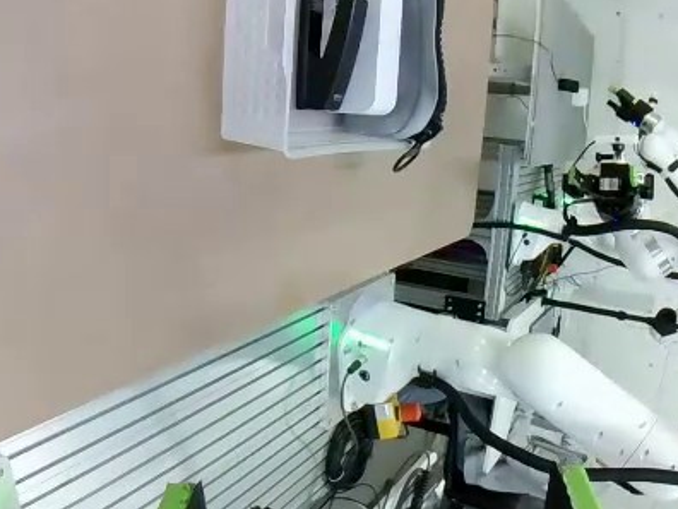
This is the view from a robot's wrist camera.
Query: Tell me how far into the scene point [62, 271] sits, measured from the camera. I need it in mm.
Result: 391 millimeters
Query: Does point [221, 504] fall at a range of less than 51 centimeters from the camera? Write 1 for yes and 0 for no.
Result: 0
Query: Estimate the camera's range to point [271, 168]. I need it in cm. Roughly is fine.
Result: 58 centimeters
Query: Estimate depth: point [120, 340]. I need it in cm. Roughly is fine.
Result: 45 centimeters
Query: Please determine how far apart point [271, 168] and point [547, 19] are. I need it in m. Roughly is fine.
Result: 1.55 meters
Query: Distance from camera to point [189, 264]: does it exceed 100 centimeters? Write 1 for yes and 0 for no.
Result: 0
